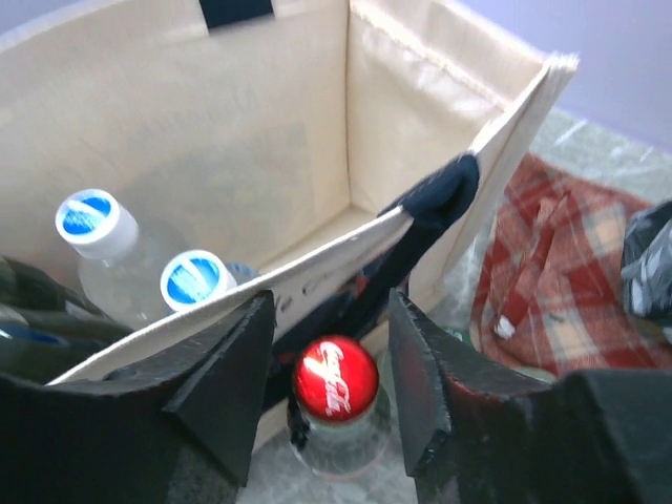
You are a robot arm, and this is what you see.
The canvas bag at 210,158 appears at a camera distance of 292 mm.
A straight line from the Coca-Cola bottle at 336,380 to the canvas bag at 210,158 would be 217 mm long.
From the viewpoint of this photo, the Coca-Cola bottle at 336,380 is 127 mm away.
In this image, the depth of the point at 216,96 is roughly 259 mm.
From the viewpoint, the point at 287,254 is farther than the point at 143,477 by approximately 356 mm.
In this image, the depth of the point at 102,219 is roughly 198 mm.
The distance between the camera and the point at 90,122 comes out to 230 mm.
